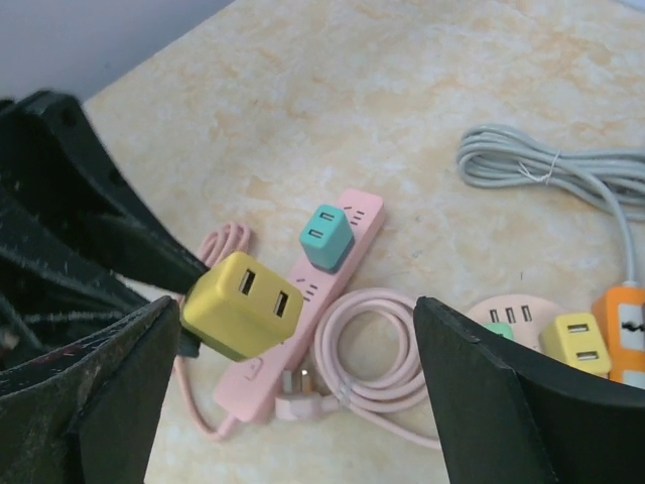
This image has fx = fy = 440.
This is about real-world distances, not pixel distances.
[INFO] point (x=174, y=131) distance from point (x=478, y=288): 40.9 centimeters
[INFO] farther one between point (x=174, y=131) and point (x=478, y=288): point (x=174, y=131)
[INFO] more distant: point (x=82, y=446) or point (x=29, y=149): point (x=29, y=149)
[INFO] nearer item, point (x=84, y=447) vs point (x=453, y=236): point (x=84, y=447)
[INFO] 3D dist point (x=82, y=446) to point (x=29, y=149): 15.2 centimeters
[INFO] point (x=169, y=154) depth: 53.5 centimeters
